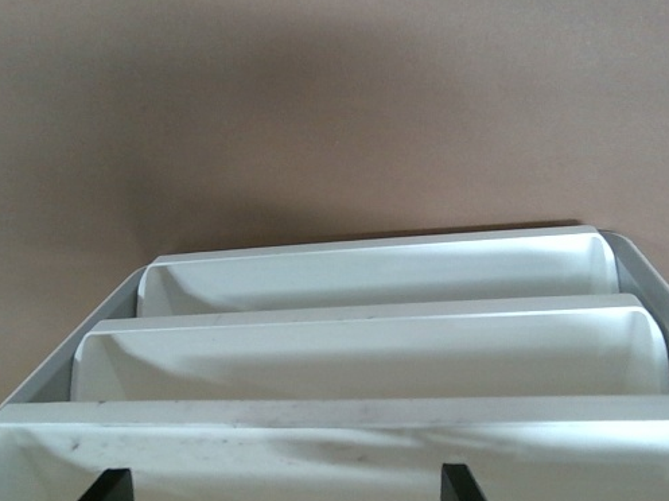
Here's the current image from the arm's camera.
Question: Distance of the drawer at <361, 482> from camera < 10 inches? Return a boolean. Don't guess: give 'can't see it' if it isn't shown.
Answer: true

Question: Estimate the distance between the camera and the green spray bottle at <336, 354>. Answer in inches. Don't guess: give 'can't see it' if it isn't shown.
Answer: can't see it

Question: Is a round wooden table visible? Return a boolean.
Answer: false

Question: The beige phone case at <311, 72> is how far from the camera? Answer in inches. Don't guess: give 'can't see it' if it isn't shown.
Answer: can't see it

